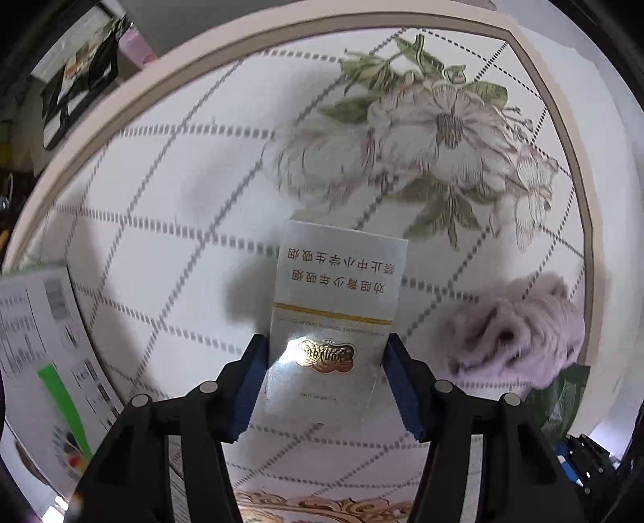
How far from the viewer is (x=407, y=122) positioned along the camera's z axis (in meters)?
0.093

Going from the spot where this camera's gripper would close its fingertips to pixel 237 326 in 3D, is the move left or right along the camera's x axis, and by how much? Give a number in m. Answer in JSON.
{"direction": "left", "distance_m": 0.040}

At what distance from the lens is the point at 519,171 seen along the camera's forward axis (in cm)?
9.5

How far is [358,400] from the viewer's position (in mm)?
106

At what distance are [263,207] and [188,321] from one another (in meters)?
0.067

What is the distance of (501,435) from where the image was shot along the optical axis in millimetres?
49

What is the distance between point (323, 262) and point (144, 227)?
94 mm

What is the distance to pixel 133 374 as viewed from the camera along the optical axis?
11.5 centimetres

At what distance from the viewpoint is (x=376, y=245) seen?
3.64 inches

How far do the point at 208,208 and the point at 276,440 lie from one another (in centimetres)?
13.2

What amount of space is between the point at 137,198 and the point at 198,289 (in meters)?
0.062

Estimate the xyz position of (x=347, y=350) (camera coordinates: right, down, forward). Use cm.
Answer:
(1.0, 3.3, 10.1)

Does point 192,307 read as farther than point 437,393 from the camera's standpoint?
Yes

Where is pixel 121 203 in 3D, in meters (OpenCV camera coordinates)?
(-0.112, -0.039, 0.099)

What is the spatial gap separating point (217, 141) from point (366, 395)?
0.138 m

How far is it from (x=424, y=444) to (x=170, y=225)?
194 millimetres

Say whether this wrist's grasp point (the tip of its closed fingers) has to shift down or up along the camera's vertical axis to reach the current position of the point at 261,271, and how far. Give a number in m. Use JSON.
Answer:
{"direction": "up", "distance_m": 0.036}

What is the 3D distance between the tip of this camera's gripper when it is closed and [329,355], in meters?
0.029

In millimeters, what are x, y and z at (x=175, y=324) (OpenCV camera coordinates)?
(-76, 26, 109)

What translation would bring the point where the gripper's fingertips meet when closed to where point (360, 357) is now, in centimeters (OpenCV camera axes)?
(1.6, 0.1, -2.9)

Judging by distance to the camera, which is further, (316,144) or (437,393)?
(316,144)

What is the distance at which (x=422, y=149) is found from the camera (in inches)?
3.75

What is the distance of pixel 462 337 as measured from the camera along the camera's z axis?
108 millimetres

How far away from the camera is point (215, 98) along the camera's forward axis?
91mm

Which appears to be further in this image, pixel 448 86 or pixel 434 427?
pixel 448 86
